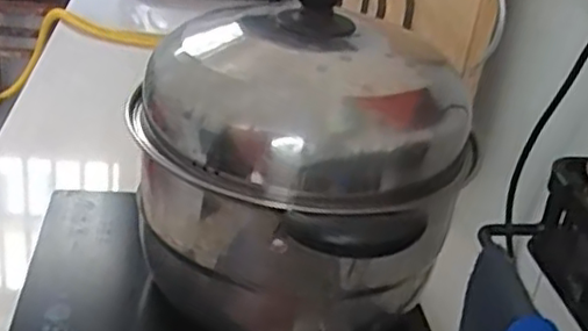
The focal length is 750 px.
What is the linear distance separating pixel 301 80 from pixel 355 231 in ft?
0.392

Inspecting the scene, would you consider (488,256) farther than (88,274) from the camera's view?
No

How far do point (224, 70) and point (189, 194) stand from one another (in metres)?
0.092

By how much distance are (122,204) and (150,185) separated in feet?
0.738

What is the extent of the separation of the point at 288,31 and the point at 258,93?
0.077 meters

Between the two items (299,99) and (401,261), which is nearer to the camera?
(299,99)

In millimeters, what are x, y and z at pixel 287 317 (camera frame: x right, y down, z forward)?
(-5, 115, 579)

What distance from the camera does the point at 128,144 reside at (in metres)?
2.580

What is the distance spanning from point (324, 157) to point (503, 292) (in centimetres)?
14.1

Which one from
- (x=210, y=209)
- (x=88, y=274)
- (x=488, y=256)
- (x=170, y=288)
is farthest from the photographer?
(x=88, y=274)

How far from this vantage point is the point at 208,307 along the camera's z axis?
0.603 m

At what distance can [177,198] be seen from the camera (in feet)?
1.776

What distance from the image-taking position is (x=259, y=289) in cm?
55.5

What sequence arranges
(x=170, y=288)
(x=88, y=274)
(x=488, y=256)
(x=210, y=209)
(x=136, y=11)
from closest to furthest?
1. (x=488, y=256)
2. (x=210, y=209)
3. (x=170, y=288)
4. (x=88, y=274)
5. (x=136, y=11)

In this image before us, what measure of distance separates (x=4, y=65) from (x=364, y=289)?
217.4 cm

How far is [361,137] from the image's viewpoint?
1.711ft

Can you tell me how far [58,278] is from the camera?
2.228ft

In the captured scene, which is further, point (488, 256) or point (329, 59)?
point (329, 59)

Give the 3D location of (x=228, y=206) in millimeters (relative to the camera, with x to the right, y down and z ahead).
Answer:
(-46, 28, 521)

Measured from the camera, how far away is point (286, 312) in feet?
1.888

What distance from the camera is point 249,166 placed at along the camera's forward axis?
0.531 meters

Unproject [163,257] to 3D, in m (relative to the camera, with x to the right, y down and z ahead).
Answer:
(-0.104, 0.073, 0.599)

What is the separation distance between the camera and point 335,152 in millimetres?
517
